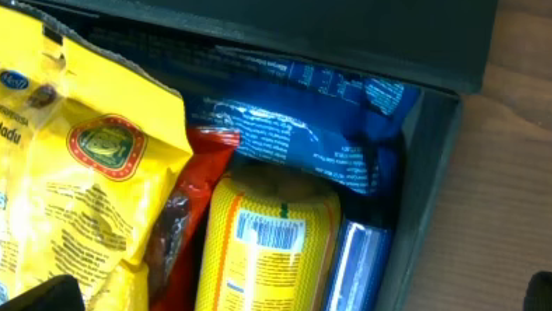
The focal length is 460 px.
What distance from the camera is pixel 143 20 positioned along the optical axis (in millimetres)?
143

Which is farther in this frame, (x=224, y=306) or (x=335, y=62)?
(x=224, y=306)

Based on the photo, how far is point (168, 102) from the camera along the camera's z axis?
0.475 ft

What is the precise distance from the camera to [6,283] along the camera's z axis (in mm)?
191

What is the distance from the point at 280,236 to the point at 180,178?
1.96 inches

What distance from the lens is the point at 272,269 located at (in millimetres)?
182

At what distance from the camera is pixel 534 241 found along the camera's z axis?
0.214 meters

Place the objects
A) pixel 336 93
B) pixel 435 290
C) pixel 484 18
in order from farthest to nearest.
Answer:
pixel 435 290 → pixel 336 93 → pixel 484 18

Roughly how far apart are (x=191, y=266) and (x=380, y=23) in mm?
159

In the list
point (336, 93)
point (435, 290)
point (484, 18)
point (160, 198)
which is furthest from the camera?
point (435, 290)

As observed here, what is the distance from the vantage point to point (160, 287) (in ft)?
0.691

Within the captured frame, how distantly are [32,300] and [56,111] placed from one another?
0.105m

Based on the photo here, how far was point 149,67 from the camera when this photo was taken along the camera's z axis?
187 mm

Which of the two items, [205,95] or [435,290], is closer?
[205,95]

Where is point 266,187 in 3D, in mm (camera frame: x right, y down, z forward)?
(-4, 13, 191)

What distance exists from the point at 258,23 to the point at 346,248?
101 millimetres

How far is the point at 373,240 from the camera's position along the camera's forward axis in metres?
0.186

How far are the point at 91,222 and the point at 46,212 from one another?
2.3 cm

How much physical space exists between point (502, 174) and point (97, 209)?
17.7 centimetres

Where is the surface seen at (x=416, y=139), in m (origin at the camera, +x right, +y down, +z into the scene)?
(0.061, -0.007, 0.194)

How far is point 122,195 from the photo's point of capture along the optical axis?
166 mm

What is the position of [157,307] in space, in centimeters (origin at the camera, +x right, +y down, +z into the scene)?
(-5.7, 7.3, 22.4)

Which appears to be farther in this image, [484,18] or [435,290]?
[435,290]
